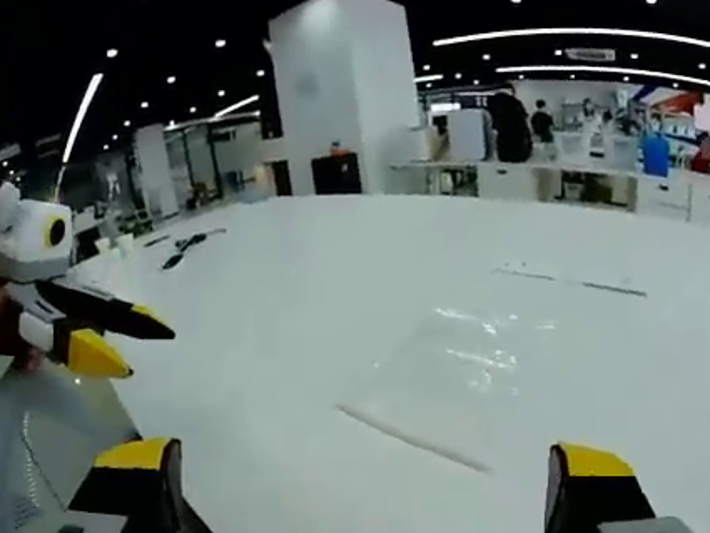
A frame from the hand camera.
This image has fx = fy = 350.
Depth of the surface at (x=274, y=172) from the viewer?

150.0 inches.

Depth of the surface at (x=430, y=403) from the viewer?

12.7 inches.

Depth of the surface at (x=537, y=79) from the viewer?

208.8 inches.

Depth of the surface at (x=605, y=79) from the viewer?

186.7 inches.

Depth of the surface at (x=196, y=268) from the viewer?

33.8 inches.

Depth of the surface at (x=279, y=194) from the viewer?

148.9 inches.

